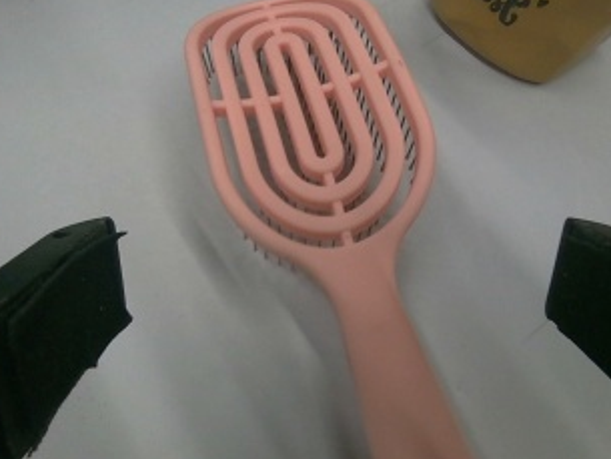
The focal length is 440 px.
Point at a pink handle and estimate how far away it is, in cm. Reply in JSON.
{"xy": [411, 425], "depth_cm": 11.1}
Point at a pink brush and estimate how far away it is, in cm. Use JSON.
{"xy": [315, 117], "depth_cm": 14.5}
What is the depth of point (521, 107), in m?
0.187
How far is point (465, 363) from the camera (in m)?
0.144
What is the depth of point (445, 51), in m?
0.200
